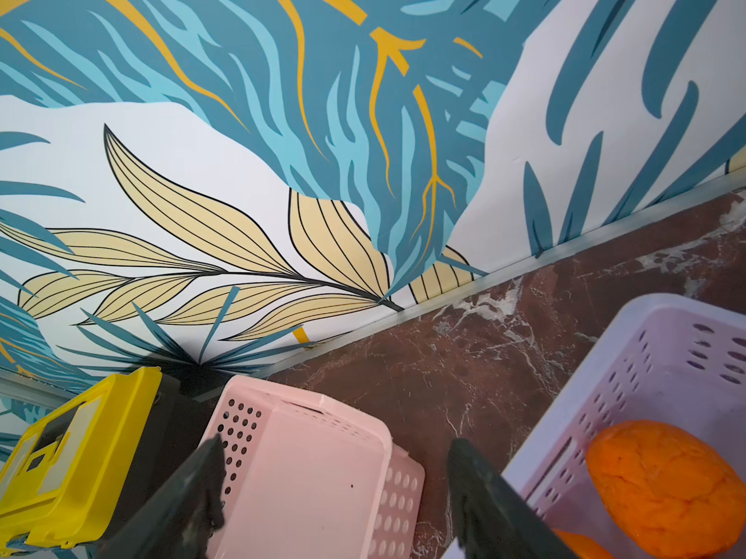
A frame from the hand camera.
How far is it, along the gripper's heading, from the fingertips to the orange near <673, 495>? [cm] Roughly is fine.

3

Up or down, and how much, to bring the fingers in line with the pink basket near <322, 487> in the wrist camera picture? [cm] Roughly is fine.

down by 25

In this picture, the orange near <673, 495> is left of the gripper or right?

right

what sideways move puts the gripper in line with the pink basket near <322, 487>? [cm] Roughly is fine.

left by 1

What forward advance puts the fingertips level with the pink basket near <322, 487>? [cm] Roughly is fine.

14

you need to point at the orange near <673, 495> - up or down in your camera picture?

down

